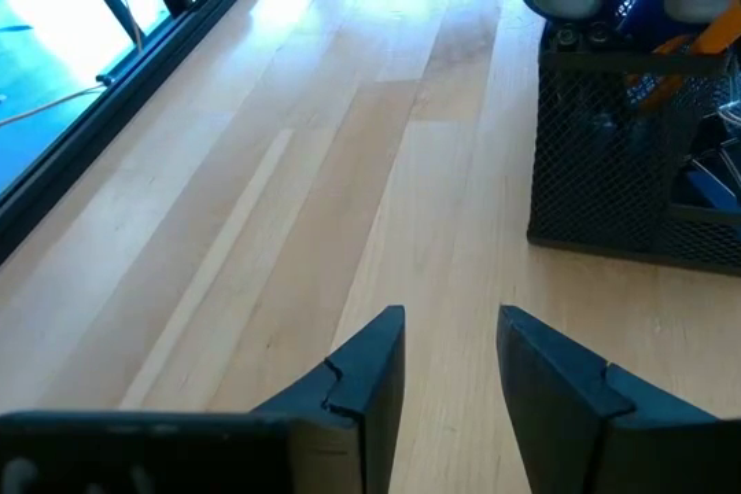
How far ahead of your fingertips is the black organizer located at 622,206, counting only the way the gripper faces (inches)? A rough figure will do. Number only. 3
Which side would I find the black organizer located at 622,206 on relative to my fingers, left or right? right
